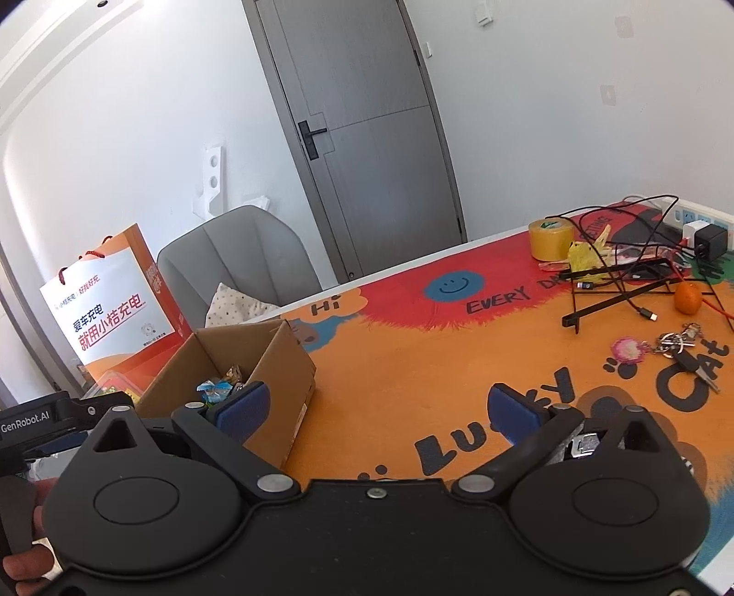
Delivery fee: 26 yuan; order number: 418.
Question: What distance separates the grey chair at (x=238, y=261) from the camera? Round it. Tell me briefly.
Answer: It's 99cm away.

Question: Tell me how far into the scene pixel (x=297, y=255) sits, measured from the camera. Round it. Tell me briefly.
Answer: Around 101cm.

Question: Please report the distance between the lens and pixel (x=468, y=238). Round it. Tell me briefly.
Answer: Roughly 210cm.

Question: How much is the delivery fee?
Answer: The delivery fee is 26 yuan.

Question: distance the grey chair at (x=238, y=261) and pixel (x=468, y=238)
Round it. Tell me briefly.
Answer: About 153cm.

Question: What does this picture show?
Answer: A gripper is held over a colourful painted table with an open cardboard box, a paper bag, keys and tangled cables on it, with a grey chair and a grey door behind.

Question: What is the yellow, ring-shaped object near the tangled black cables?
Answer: A roll of tape.

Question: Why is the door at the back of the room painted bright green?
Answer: It isn't green; it's grey.

